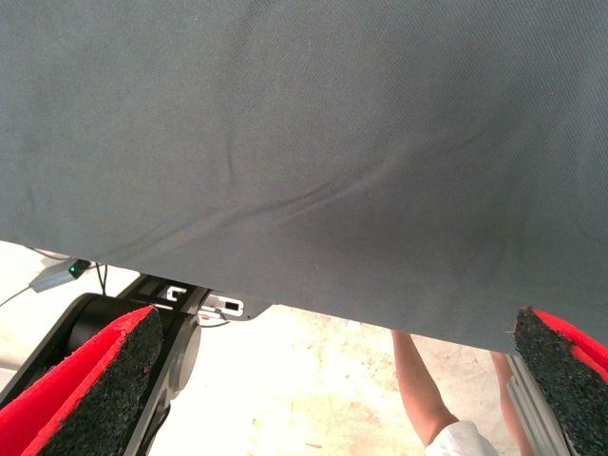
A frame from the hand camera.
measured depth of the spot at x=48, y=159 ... 199 millimeters
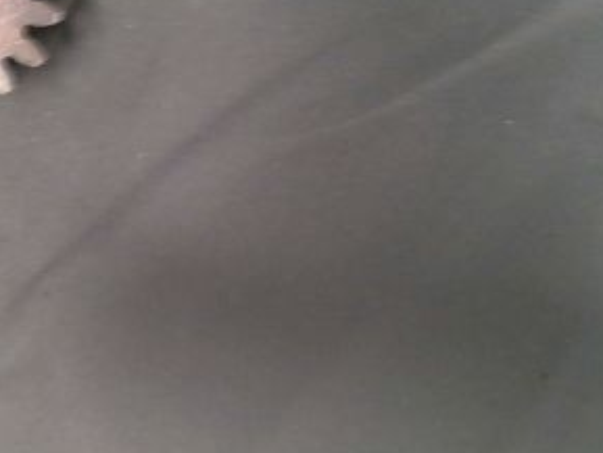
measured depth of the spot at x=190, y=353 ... 194 millimeters
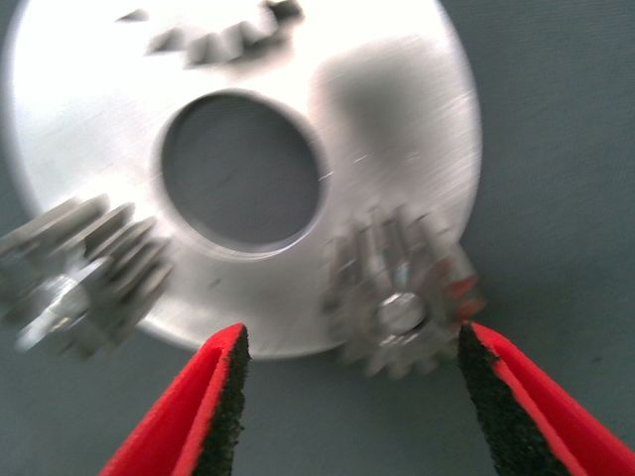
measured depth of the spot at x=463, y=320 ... 117 millimeters
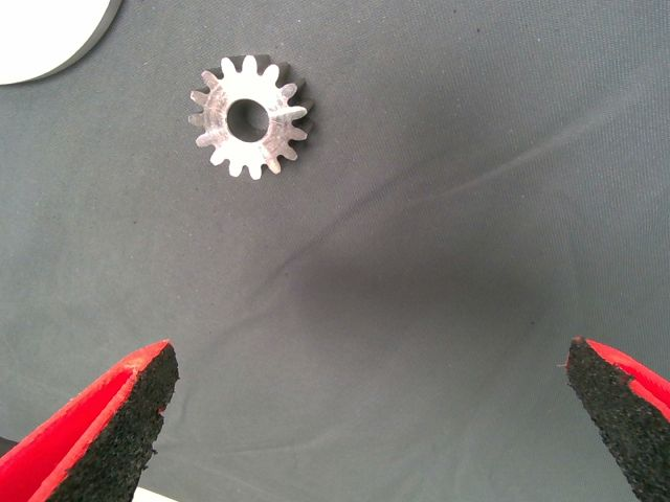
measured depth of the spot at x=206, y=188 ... 174 millimeters
